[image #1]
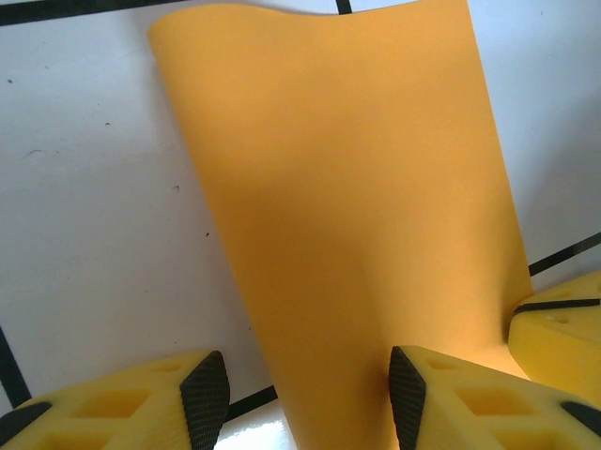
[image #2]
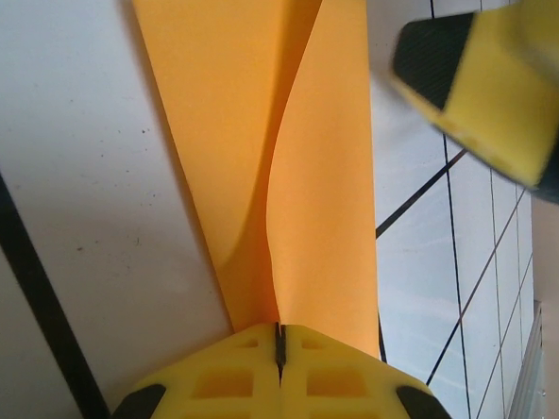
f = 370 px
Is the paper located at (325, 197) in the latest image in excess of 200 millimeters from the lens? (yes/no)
no
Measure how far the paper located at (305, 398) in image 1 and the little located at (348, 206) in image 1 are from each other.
51 millimeters
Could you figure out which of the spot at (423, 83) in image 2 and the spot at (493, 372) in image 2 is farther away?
the spot at (493, 372) in image 2
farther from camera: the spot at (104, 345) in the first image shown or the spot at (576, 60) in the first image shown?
the spot at (576, 60) in the first image shown
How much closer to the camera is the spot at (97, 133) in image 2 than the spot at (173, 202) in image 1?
20 millimeters
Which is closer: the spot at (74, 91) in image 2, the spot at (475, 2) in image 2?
the spot at (74, 91) in image 2
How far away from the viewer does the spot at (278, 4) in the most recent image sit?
97 millimeters
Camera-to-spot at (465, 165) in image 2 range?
237 millimeters
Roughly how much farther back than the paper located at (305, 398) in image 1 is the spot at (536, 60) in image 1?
22 millimeters
